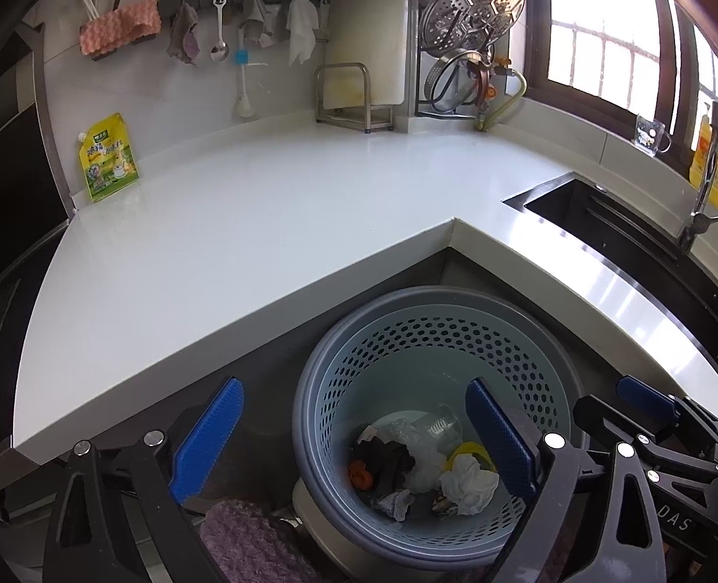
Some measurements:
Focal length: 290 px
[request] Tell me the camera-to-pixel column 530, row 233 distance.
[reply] 27.1 centimeters
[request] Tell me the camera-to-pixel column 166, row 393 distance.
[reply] 16.8 centimeters
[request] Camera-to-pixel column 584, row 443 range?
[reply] 16.9 centimeters
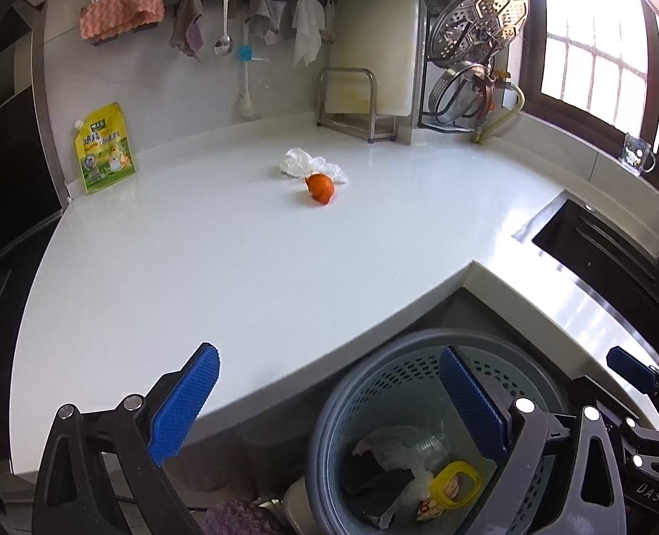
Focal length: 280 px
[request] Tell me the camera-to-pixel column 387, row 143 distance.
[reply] 56.5 centimeters
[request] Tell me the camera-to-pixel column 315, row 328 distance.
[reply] 19.0 centimeters
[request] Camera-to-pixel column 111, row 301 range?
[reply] 19.8 centimeters
